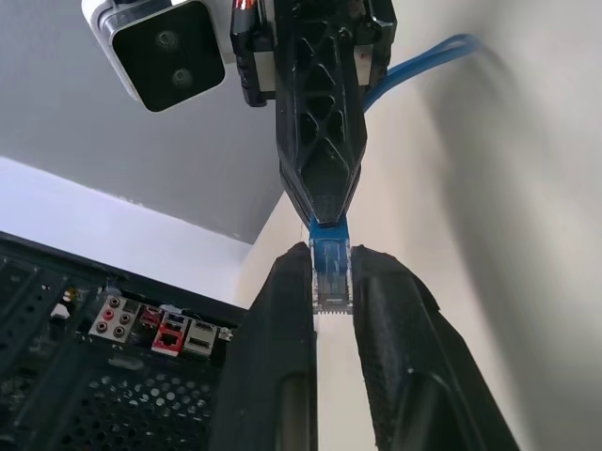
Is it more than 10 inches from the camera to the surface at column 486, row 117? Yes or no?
No
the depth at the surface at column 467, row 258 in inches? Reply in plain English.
The surface at column 467, row 258 sits 7 inches from the camera.
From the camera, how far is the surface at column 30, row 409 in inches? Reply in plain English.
From the lens, the surface at column 30, row 409 is about 8 inches away.
